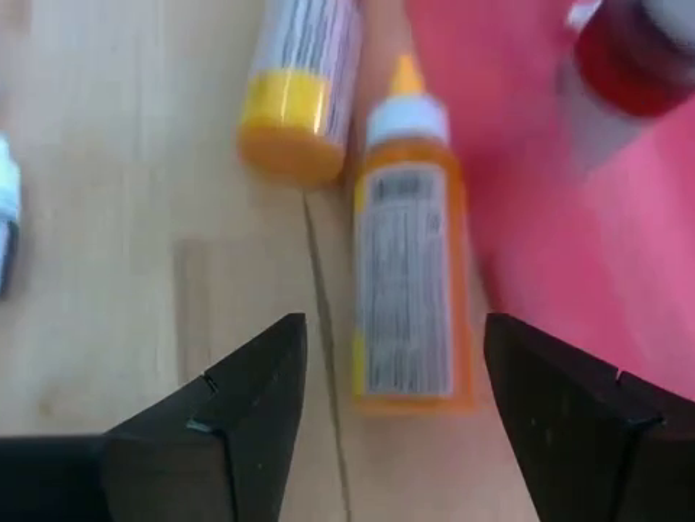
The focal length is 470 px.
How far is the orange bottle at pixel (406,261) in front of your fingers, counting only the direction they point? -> Roughly 23 mm.
